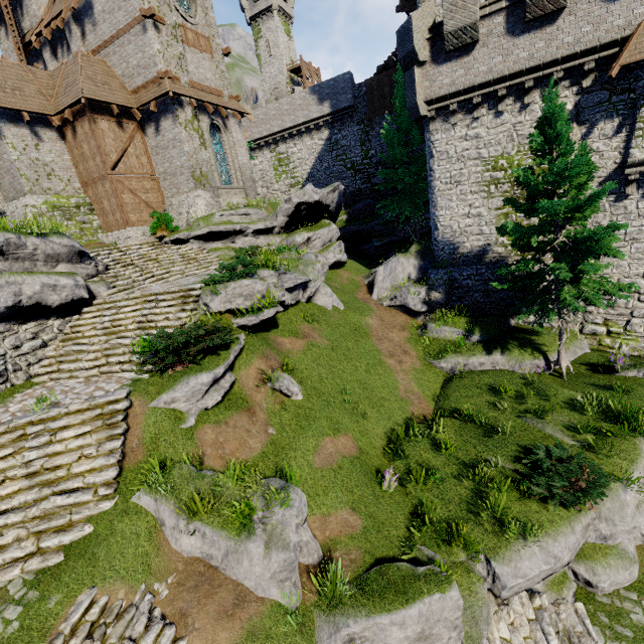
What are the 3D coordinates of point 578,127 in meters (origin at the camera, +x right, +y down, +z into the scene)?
(10.90, -8.29, 13.70)

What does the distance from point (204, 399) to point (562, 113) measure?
1502 centimetres

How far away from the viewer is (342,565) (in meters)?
7.46

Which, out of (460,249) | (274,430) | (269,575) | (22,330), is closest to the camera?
(269,575)

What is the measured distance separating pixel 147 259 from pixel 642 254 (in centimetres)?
2327

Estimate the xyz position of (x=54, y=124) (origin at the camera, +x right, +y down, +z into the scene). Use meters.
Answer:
(-14.75, -10.92, 17.78)

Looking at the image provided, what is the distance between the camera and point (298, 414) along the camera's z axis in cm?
1052

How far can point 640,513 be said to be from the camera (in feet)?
29.5

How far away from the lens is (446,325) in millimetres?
16266

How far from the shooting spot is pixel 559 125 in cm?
1102

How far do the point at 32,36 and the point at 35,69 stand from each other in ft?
13.5

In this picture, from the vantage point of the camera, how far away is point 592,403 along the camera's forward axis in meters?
11.7

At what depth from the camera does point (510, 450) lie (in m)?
10.5

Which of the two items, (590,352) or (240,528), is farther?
(590,352)

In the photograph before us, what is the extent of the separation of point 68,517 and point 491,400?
13459mm

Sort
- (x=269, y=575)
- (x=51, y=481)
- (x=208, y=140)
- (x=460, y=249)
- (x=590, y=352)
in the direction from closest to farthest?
(x=269, y=575)
(x=51, y=481)
(x=590, y=352)
(x=460, y=249)
(x=208, y=140)

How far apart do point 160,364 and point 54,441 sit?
112 inches

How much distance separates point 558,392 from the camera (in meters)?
12.1

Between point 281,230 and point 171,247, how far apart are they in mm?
7315

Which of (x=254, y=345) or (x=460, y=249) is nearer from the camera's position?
(x=254, y=345)

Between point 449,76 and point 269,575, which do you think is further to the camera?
point 449,76

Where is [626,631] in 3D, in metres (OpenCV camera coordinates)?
(7.72, 7.85, 8.16)

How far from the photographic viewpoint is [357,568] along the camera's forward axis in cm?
741
